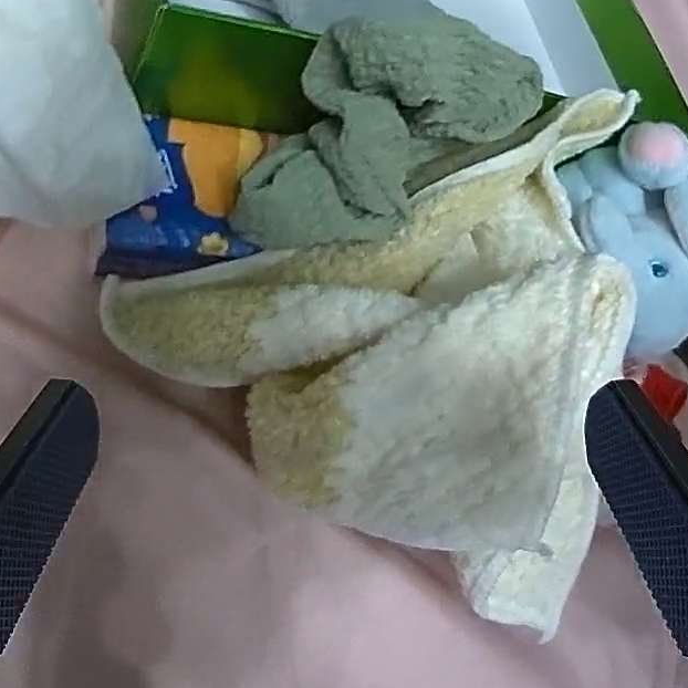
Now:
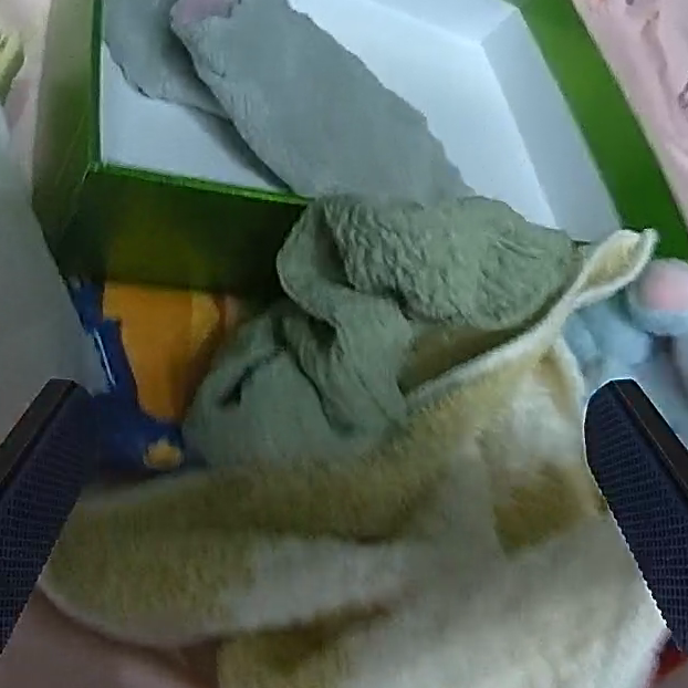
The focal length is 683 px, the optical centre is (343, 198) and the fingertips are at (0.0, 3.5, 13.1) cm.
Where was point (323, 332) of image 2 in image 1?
[335, 123]
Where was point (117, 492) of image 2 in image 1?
[173, 275]
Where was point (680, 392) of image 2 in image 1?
[674, 239]
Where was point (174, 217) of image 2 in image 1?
[225, 56]
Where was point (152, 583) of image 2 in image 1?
[196, 323]
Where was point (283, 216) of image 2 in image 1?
[308, 47]
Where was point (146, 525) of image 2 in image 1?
[195, 287]
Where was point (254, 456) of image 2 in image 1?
[284, 231]
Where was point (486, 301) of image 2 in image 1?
[466, 107]
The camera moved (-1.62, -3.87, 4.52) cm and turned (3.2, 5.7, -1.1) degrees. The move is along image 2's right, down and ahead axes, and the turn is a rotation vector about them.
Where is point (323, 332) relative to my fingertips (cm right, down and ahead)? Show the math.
Same point in image 1: (335, 123)
Lens distortion: small
With the camera's turn undone = (335, 123) rotated by (-3.2, -5.7, 1.1) degrees = (268, 160)
Parallax in y = 160 − 332 = -172 px
Pixels from centre = 160 − 198 = -38 px
Depth = (focal length × move down − pixels from centre × move ahead) / parallax = (683 × (-3.87) − (-38) × 4.52) / (-172) = (-2643.21 − (-171.76)) / (-172) = -2471.45 / (-172) = 14.4 cm
Right of the camera = (x − centre x) × depth / focal length = (323 − 343) × 14.4 / 683 = -0.4 cm
Down from the camera = (y − centre y) × depth / focal length = (332 − 198) × 14.4 / 683 = 2.8 cm
From the fingertips = (right, down, depth) − fingertips = (-0.4, 2.8, 14.4) − (0.0, 3.5, 13.1) = (-0.4, -0.7, 1.3) cm
Between the fingers? maybe
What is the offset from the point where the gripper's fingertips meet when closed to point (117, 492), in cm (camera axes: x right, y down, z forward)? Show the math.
Same point in image 1: (173, 275)
Lens distortion: too large to triangulate
Estimated depth ≈ 14.8 cm
Right of the camera ≈ -5.5 cm
Down from the camera ≈ 7.1 cm
From the fingertips = (right, down, depth) − fingertips = (-5.5, 7.1, 14.8) − (0.0, 3.5, 13.1) = (-5.5, 3.6, 1.7) cm
Between the fingers? no
